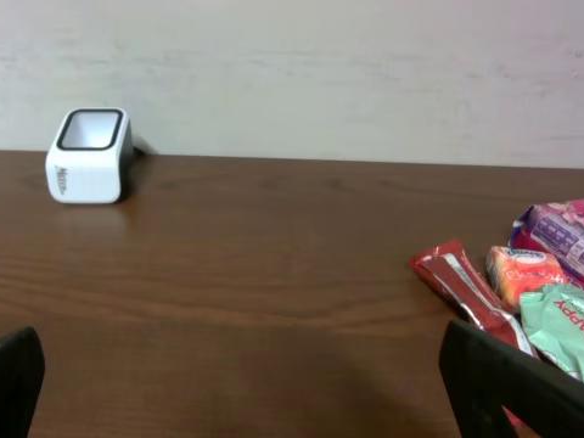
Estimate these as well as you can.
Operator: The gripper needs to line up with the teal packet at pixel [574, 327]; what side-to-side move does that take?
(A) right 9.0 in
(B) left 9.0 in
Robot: A
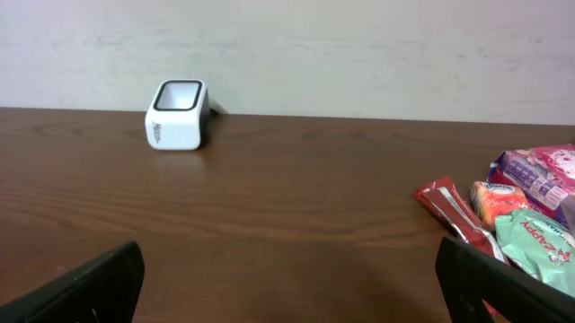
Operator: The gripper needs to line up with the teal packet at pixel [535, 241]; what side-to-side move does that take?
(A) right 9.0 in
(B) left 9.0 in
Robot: A
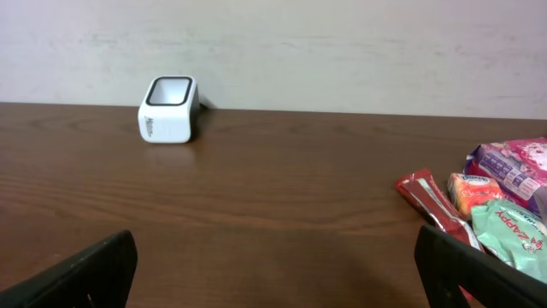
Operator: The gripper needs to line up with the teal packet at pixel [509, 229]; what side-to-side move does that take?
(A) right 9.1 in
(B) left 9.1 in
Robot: A
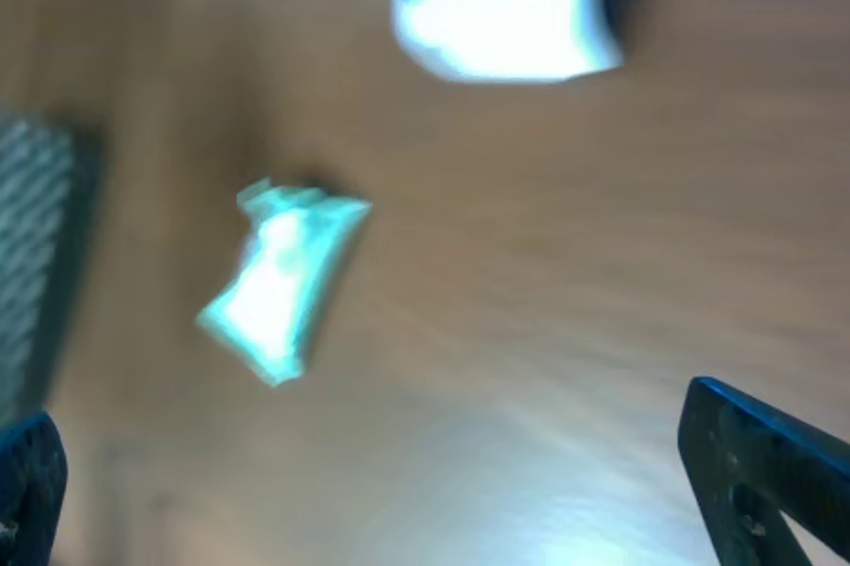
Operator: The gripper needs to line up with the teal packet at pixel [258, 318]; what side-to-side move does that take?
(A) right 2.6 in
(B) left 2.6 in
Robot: B
